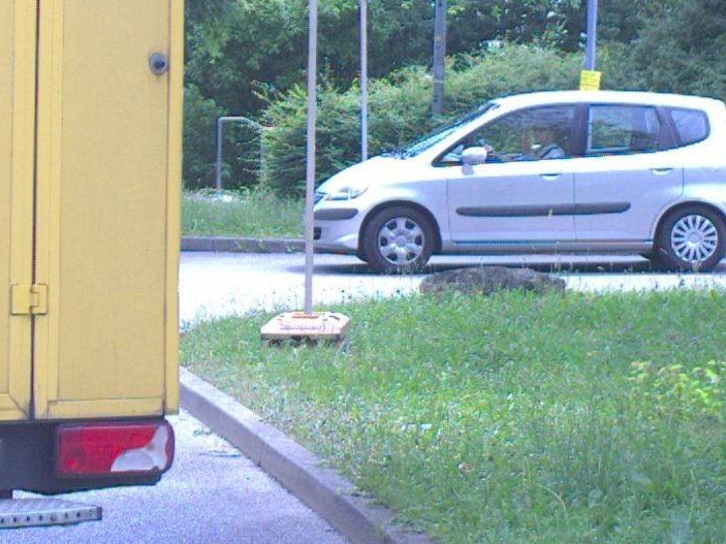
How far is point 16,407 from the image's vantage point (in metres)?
9.86

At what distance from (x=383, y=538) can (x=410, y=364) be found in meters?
6.20

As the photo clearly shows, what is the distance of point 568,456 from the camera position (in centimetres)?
1290

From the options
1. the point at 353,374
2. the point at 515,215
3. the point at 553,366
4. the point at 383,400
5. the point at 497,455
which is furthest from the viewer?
the point at 515,215

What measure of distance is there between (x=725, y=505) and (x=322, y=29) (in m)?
32.1

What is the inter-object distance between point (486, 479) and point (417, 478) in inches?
13.3

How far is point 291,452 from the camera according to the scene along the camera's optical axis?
14167 millimetres

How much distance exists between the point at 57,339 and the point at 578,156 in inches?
793

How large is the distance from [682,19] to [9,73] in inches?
1338

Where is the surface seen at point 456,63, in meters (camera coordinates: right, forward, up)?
(1.16, 44.09, 2.58)

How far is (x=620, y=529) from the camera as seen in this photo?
11.1 m

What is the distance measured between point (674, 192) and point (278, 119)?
13591 mm

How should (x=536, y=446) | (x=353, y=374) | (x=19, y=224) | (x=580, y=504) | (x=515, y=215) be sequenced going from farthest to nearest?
(x=515, y=215)
(x=353, y=374)
(x=536, y=446)
(x=580, y=504)
(x=19, y=224)

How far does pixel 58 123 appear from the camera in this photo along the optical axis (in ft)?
32.6

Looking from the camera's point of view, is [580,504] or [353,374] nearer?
[580,504]

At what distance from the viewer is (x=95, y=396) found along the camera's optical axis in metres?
9.98

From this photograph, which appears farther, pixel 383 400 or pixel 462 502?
pixel 383 400

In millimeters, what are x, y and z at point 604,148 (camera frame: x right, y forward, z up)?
(2060, 30367, 1052)

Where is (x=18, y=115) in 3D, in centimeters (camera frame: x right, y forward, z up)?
(-96, 984, 43)

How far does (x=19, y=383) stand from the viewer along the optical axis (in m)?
9.87

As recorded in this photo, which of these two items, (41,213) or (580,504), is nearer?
(41,213)

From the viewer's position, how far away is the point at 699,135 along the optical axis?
30864 mm

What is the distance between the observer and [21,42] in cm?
980
